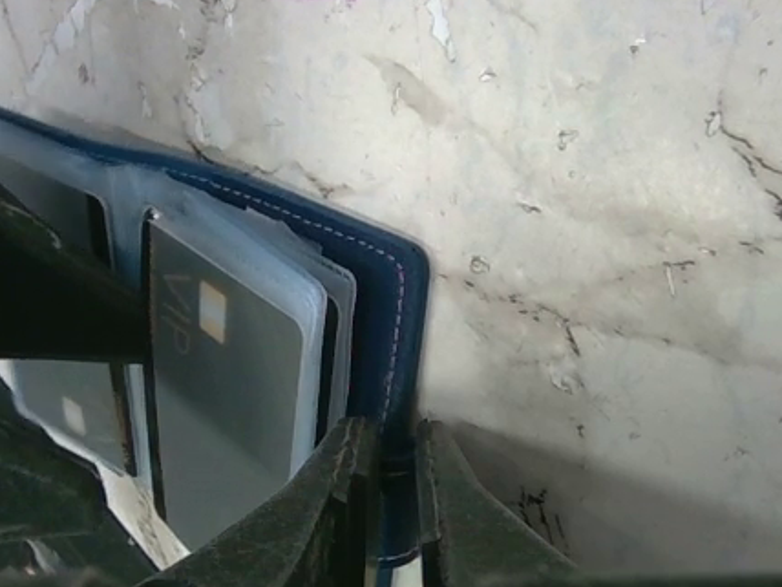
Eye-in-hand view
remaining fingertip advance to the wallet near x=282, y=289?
1.8 cm
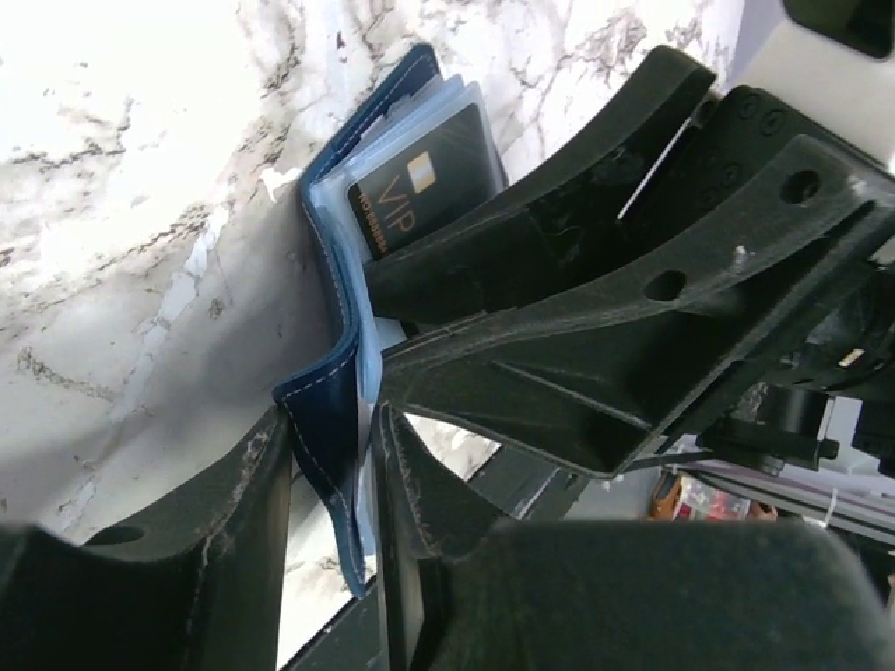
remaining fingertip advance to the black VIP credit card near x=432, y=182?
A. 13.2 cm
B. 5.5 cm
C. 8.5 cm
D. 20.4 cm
C
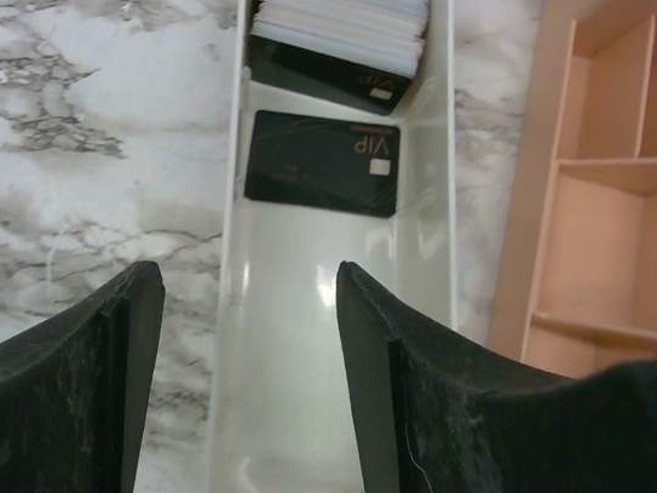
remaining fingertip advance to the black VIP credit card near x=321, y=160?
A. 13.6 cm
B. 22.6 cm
A
